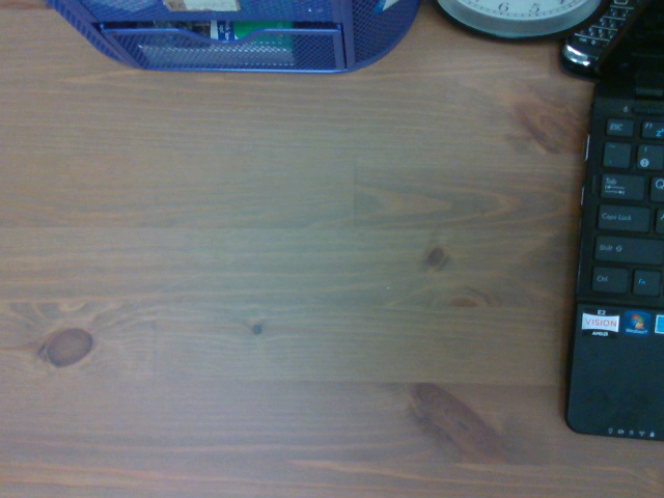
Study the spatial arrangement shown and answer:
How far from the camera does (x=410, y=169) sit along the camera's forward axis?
1.065ft

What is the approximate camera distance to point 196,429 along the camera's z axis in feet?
1.066

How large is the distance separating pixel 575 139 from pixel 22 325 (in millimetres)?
301

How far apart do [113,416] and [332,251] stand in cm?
14.2

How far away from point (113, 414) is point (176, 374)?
3.9 centimetres

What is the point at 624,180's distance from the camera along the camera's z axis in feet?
0.984

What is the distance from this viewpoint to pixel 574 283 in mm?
314

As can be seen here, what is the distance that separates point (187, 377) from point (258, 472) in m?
0.061

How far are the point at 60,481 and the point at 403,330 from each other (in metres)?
0.193

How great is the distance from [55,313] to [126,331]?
3.9cm

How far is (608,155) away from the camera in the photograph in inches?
11.91

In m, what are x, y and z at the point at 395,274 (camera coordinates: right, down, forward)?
(0.032, 0.016, 0.322)

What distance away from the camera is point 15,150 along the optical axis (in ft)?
1.112

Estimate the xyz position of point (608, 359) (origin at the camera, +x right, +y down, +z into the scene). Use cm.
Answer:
(13.0, 5.5, 29.9)

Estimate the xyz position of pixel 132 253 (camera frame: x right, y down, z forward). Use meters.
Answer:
(-0.106, 0.006, 0.332)

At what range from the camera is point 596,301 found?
30.1cm

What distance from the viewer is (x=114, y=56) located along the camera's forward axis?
32.4cm

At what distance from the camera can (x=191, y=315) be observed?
1.077 ft
